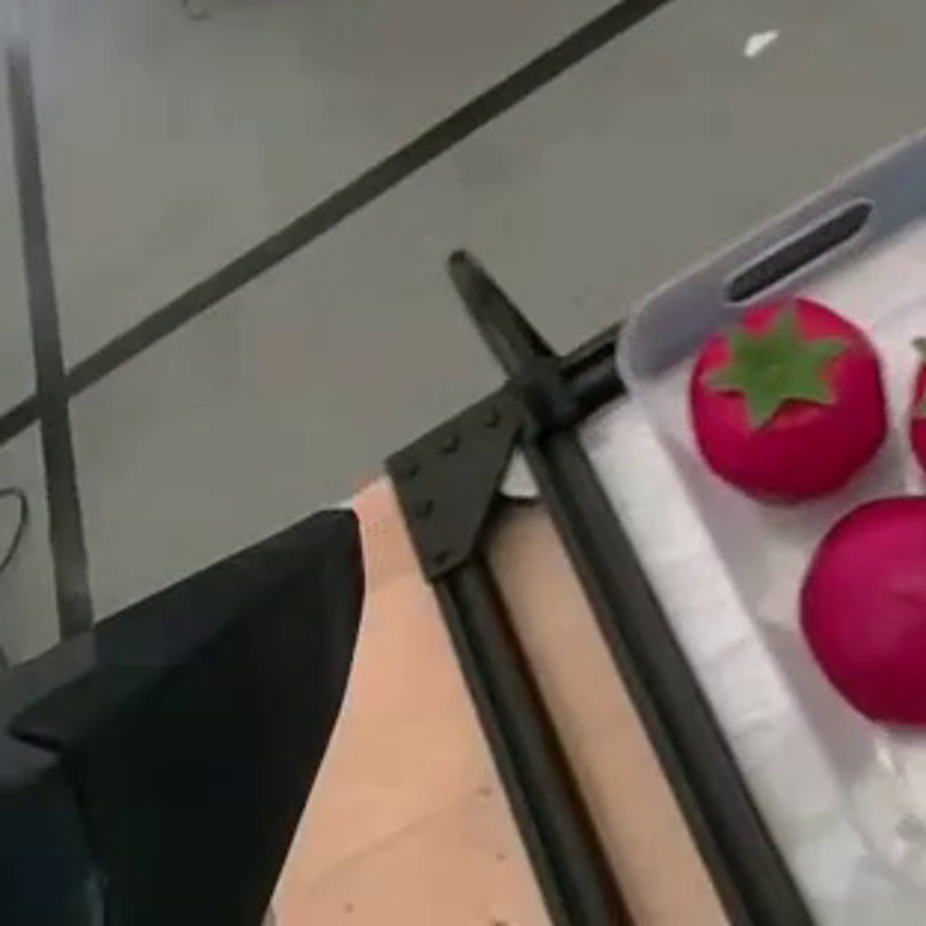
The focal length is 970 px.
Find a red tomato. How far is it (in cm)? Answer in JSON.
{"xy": [785, 378], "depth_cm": 30.0}
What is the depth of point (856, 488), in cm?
34.6
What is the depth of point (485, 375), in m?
1.476
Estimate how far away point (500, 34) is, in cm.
177.4
